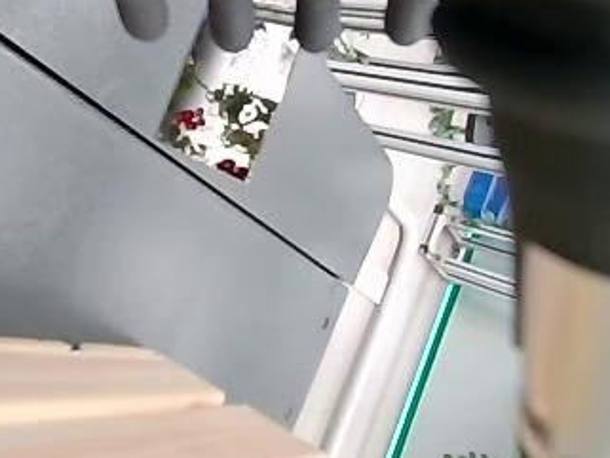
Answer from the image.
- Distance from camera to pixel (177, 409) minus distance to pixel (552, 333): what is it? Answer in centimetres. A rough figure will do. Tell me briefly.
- In this image, pixel (177, 409) is behind pixel (552, 333) by roughly 22 cm.
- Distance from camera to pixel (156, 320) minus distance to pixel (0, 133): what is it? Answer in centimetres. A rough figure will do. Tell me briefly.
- In this image, pixel (156, 320) is behind pixel (0, 133) by roughly 12 cm.
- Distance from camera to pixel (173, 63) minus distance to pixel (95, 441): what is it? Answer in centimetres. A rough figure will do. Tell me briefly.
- In this image, pixel (173, 63) is behind pixel (95, 441) by roughly 13 cm.
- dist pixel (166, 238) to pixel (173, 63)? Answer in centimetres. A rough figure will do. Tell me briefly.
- Between pixel (166, 238) and pixel (173, 63), the distance is 11 cm.
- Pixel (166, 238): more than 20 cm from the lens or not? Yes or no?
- Yes
